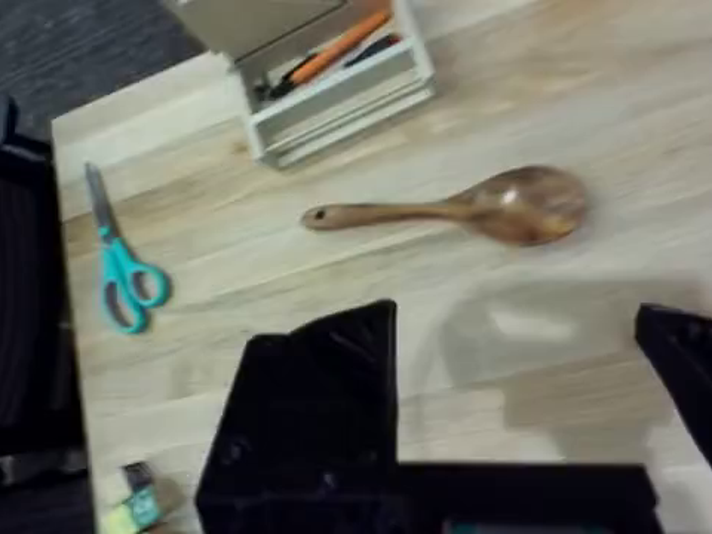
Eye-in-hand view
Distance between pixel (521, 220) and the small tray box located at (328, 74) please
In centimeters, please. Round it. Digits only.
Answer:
25
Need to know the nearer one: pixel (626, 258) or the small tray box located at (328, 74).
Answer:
pixel (626, 258)
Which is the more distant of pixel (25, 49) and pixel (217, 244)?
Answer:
pixel (25, 49)
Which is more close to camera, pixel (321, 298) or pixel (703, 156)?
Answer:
pixel (703, 156)
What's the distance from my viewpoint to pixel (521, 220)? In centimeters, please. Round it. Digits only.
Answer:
44
